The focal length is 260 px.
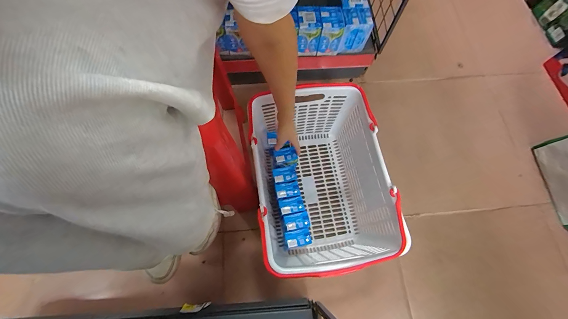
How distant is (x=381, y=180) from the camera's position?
0.60m

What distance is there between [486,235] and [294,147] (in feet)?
2.10

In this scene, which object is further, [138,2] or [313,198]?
[313,198]

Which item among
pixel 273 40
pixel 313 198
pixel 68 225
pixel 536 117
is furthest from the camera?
pixel 536 117

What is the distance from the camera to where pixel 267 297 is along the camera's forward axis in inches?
26.69

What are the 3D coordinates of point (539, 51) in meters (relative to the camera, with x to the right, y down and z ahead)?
(0.964, -0.408, 0.965)

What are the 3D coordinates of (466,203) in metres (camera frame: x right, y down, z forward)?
(0.568, 0.139, 0.798)

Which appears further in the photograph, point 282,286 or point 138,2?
point 282,286

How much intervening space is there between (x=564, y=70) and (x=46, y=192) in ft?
4.59

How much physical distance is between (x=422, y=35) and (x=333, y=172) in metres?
0.71

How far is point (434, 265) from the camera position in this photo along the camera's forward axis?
0.75 meters

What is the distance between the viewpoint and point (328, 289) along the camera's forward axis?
73.9 cm

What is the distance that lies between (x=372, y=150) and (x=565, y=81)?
33.64 inches

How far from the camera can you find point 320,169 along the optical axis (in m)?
0.80

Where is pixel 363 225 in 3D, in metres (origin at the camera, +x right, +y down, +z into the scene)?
(0.229, 0.191, 0.734)

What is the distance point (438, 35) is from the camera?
1020 mm

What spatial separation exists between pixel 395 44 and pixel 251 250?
984 mm

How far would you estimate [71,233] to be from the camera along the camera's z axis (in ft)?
0.90

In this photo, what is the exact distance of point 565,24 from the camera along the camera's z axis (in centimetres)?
92.4

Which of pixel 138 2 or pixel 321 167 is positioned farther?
pixel 321 167

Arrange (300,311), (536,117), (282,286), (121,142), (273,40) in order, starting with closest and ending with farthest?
(121,142)
(273,40)
(300,311)
(282,286)
(536,117)

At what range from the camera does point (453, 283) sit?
2.398 ft

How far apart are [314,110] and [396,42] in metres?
0.62
